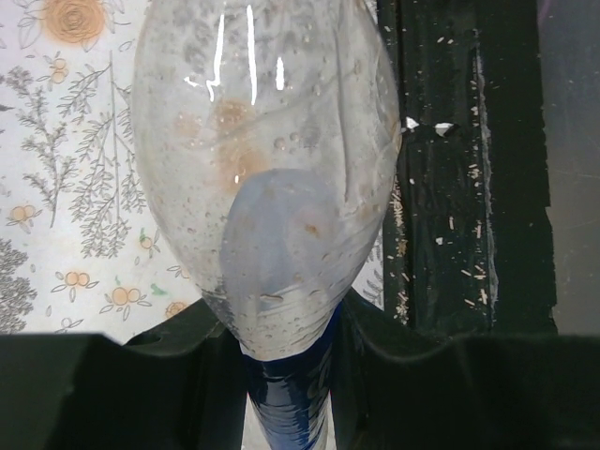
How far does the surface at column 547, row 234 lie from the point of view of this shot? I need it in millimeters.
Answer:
298 millimeters
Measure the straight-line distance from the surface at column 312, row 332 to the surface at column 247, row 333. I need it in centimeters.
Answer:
1.5 centimeters
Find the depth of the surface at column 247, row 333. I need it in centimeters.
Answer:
8.3 centimeters
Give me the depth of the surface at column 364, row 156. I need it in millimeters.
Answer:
69 millimeters
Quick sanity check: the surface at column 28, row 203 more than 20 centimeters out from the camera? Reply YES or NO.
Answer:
YES
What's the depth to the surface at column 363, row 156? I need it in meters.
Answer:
0.069 meters
